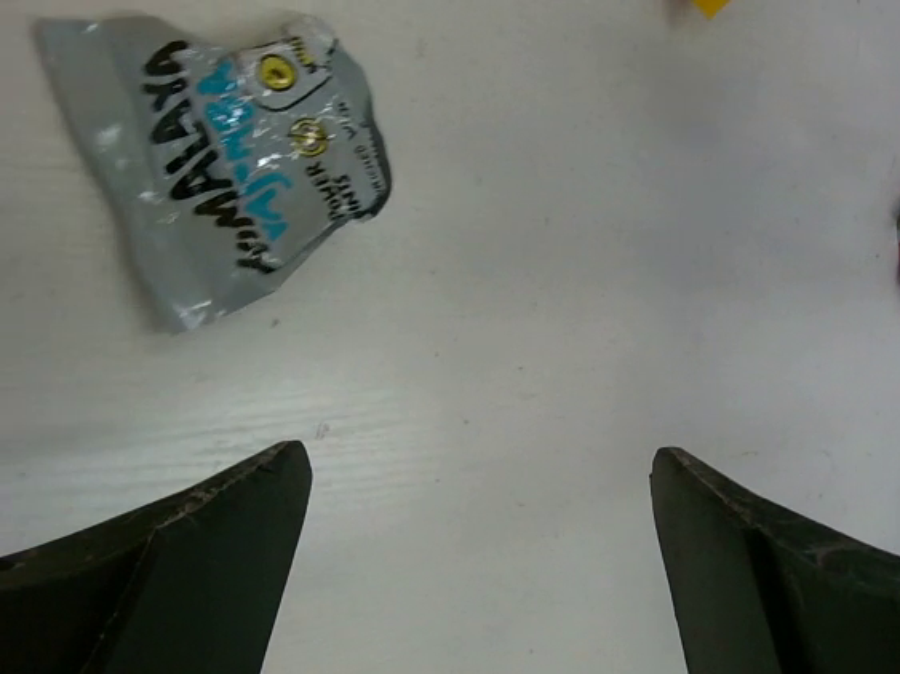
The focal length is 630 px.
forward reach from the fingertips to the silver-blue packet: 9.7 centimeters
fingertip-to-silver-blue packet lateral offset: 7.6 centimeters left
